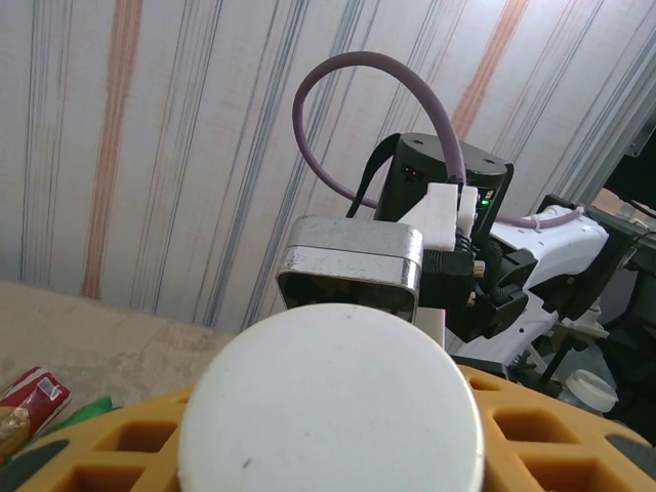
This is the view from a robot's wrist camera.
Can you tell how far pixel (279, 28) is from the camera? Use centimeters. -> 58.0 centimeters or so.
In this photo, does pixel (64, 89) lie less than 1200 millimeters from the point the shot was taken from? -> yes
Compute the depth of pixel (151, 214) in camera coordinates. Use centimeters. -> It's roughly 68.4 centimeters from the lens.
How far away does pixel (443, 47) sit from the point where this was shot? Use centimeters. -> About 60.6 centimeters from the camera.
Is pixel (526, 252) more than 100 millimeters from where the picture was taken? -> yes
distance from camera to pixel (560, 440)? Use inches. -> Close to 2.6 inches.
